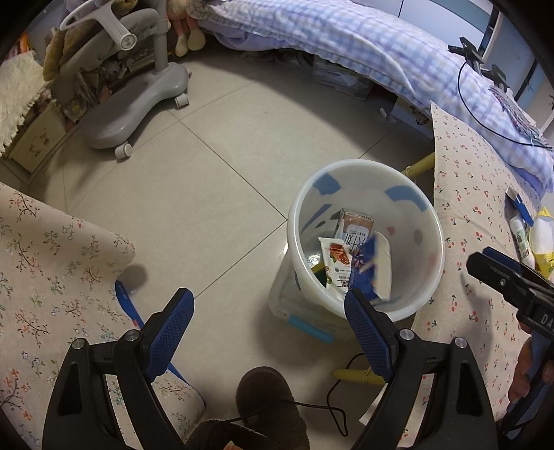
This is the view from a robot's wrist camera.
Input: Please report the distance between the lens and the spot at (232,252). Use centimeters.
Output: about 50.4 centimeters
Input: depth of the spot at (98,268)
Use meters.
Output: about 0.315 meters
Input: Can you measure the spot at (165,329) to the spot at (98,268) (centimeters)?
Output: about 38.4 centimeters
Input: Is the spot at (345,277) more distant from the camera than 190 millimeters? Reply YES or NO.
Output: YES
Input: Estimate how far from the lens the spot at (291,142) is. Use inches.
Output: about 25.0 inches
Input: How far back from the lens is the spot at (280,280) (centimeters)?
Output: about 35.4 centimeters
